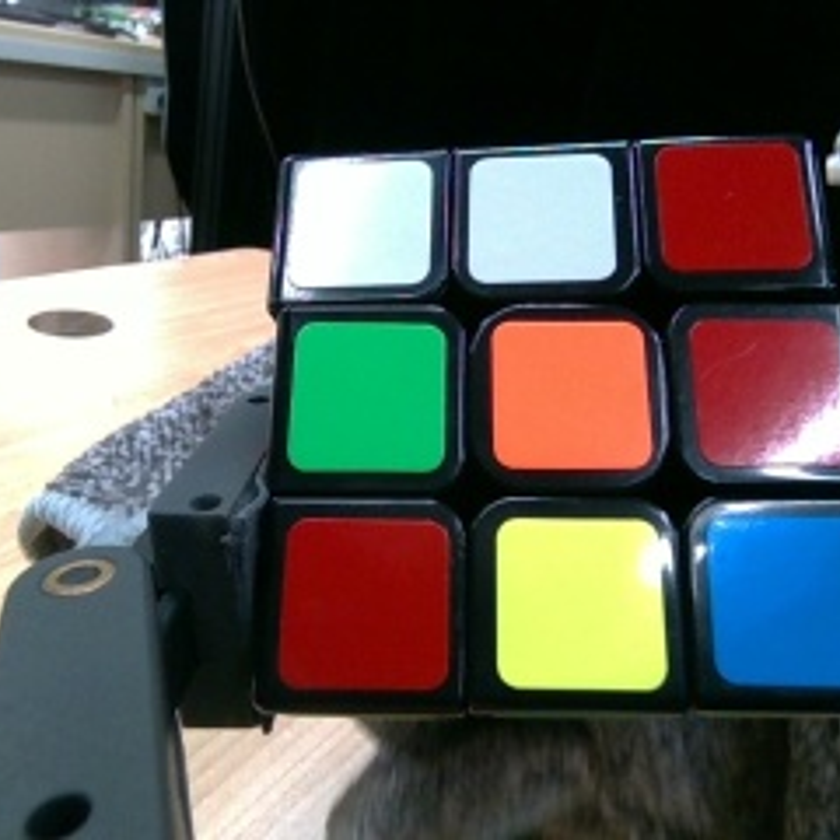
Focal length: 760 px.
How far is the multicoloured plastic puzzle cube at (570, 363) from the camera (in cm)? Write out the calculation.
True span ≈ 6.2 cm
Edge pixels: (570, 148), (570, 712)
Span in pixels = 712 − 148 = 564 px
Distance from the camera = focal length × true span ÷ span in pixels = 760 × 6.2 ÷ 564 = 8.4 cm
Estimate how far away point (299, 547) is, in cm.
8.0
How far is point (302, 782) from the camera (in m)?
0.218
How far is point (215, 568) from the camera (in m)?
0.074
